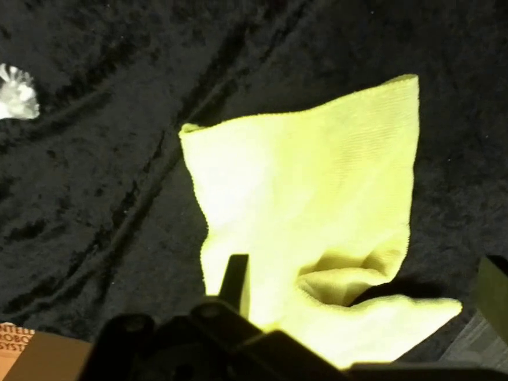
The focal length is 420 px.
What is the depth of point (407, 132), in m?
0.250
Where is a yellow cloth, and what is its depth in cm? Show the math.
Position in the image: (302, 174)
Endpoints: (200, 256), (409, 216)
Size in the image = √((409 - 200)² + (256 - 216)²) = 213 px
Actual size ≈ 14.2 cm
Distance = focal length · actual size / size in the image = 420 · 14.2 / 213 = 28.0 cm
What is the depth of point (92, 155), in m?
0.282
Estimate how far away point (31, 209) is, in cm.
30.4
